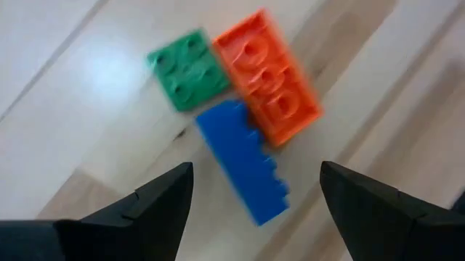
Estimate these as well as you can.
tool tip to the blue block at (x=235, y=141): 1.8 centimetres
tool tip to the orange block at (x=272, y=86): 4.6 centimetres
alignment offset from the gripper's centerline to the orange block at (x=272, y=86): 0.9 centimetres right and 3.6 centimetres up
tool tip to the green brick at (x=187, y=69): 6.1 centimetres
